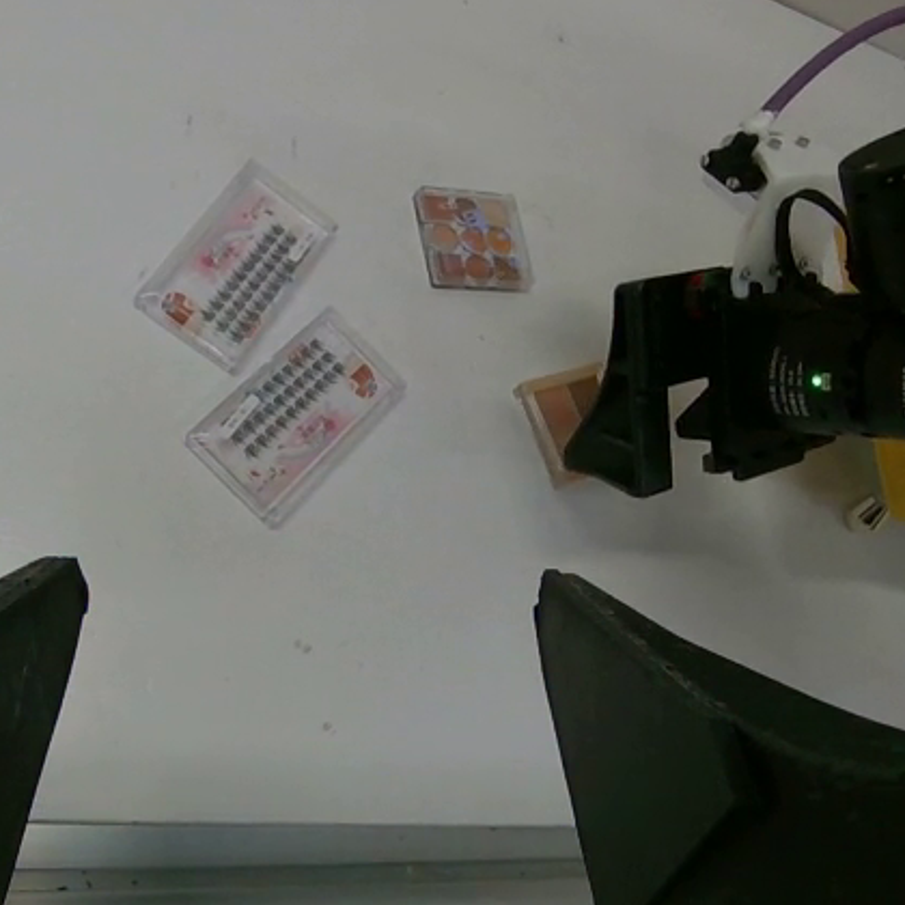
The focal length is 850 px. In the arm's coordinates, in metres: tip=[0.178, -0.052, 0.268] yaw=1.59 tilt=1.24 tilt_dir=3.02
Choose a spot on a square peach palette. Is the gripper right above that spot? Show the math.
Square peach palette: pixel (470, 229)
Going straight down, the gripper lands at: (103, 701)
Offset right in the image ≈ 0.198 m
Offset up in the image ≈ 0.300 m
Image right, in the arm's axes = (cos(yaw), sin(yaw)) = (cos(1.59), sin(1.59)) = (-0.019, 1.000)
Image up, in the arm's axes = (-sin(yaw), cos(yaw)) = (-1.000, -0.019)
Move = offset right × image right + offset up × image up = 0.198 × (-0.019, 1.000) + 0.300 × (-1.000, -0.019) = (-0.304, 0.192) m
Goal = tip + move = (0.178, -0.052) + (-0.304, 0.192) = (-0.126, 0.140) m
Distance to move = √((-0.304)² + 0.192²) = 0.360 m
Lined up (within 0.02 m)? 0.360 ≥ 0.02, so no
